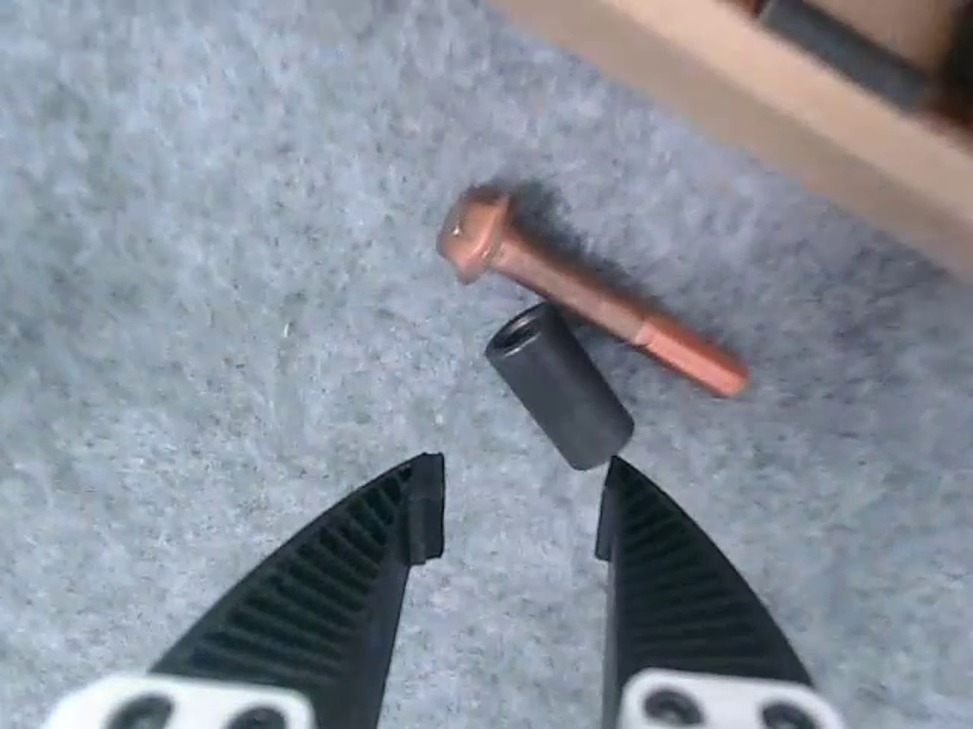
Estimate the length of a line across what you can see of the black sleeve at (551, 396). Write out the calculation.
Actual size ≈ 1.7 cm
Edge pixels: (529, 413), (593, 365)
Size in the image = sqrt((593 - 529)^2 + (413 - 365)^2) = 80 px
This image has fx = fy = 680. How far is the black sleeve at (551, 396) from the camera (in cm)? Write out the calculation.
Distance from the camera = focal length * actual size / size in the image = 680 * 1.7 / 80 = 14.4 cm
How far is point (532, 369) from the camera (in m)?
0.14
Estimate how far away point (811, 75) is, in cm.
7.4
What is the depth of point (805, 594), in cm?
18.5
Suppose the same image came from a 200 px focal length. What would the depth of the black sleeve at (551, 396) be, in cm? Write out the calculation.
Distance from the camera = focal length * actual size / size in the image = 200 * 1.7 / 80 = 4.2 cm
